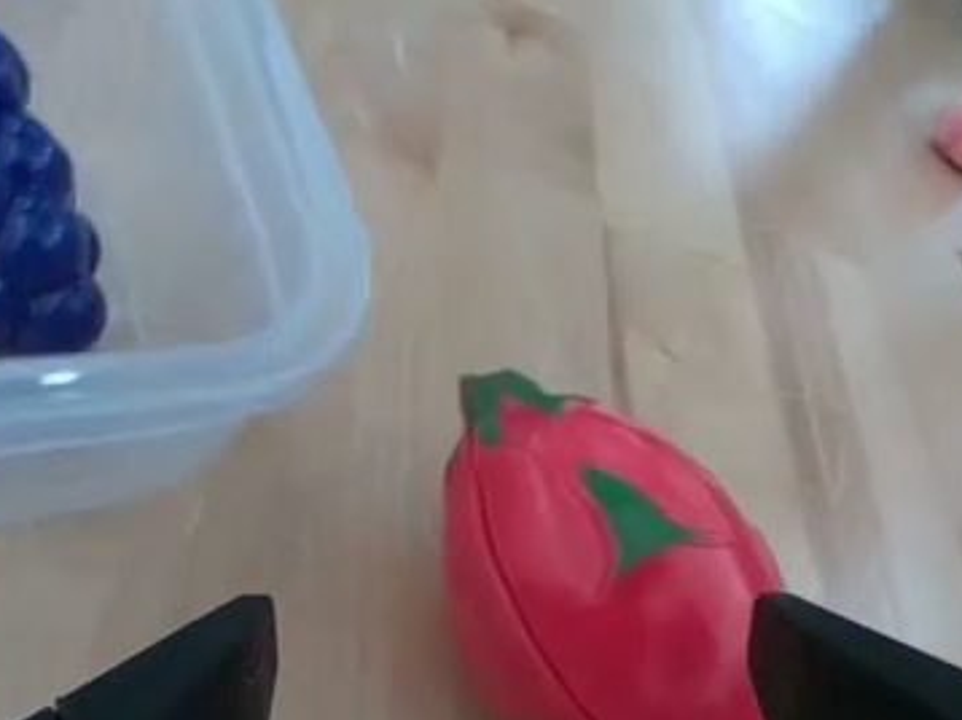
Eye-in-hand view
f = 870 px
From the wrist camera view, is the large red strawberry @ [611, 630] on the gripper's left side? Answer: No.
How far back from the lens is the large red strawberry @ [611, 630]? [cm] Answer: 11.9cm.
